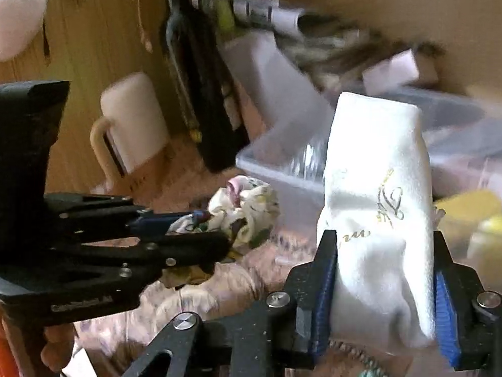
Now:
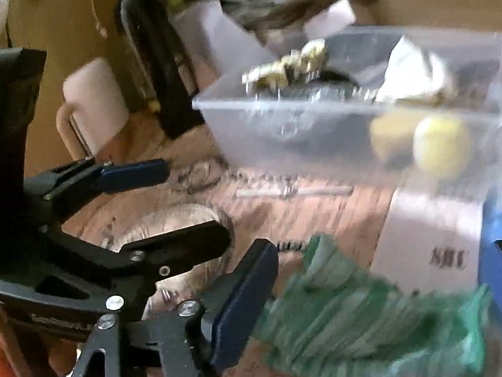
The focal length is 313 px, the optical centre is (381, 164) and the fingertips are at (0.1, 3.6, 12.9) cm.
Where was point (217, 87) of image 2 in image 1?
[262, 144]
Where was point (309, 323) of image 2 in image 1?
out of view
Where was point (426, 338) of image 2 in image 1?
out of view
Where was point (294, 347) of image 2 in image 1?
out of view
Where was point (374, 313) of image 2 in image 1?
out of view
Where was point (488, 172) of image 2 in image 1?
out of view
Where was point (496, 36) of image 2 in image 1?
out of view
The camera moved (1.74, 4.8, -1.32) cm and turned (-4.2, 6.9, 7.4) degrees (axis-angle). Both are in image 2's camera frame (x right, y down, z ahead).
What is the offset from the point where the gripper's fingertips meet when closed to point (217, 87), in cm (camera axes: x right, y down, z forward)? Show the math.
Match in image 1: (262, 144)
Lens distortion: too large to triangulate
Estimated depth ~ 25.3 cm
Right of the camera ~ -15.0 cm
Down from the camera ~ -7.1 cm
Offset = (right, down, depth) - fingertips = (-15.0, -7.1, 25.3) - (0.1, 3.6, 12.9) = (-15.1, -10.7, 12.4) cm
Between the fingers? no
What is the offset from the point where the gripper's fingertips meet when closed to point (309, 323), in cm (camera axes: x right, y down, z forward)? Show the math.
Match in image 1: out of view, so can't triangulate
Estimated depth ~ 11.7 cm
Right of the camera ~ -3.0 cm
Down from the camera ~ 6.7 cm
Offset = (right, down, depth) - fingertips = (-3.0, 6.7, 11.7) - (0.1, 3.6, 12.9) = (-3.1, 3.1, -1.2) cm
Between the fingers? no
